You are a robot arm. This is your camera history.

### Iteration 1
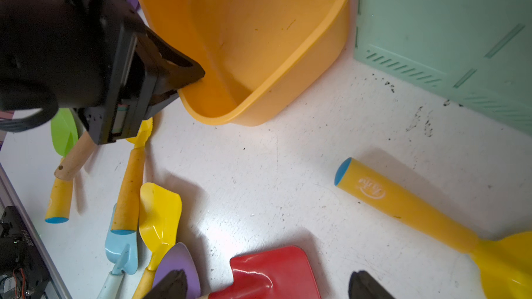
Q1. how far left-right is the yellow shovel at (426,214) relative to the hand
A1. Right: 0.112 meters

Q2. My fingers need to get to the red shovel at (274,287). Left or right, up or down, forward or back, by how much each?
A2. Right: 0.001 meters, down: 0.094 meters and forward: 0.063 meters


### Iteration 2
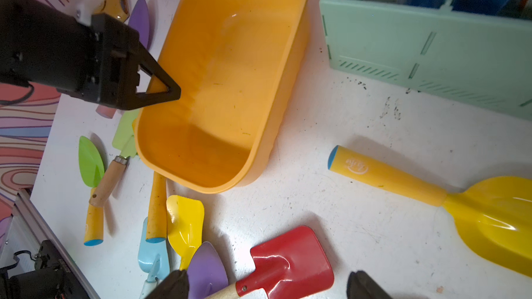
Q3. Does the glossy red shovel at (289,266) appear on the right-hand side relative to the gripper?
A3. Yes


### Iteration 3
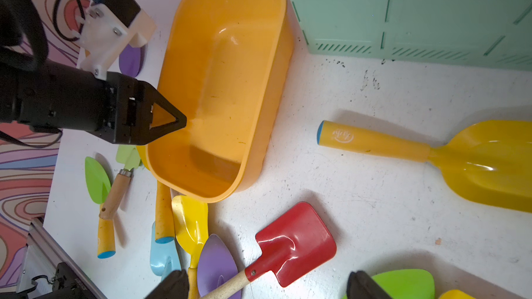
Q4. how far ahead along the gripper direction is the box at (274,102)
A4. 0.186 meters

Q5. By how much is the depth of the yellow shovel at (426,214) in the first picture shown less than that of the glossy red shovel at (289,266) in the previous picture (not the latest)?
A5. 0.082 meters

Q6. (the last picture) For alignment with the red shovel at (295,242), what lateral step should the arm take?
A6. Right: 0.026 meters

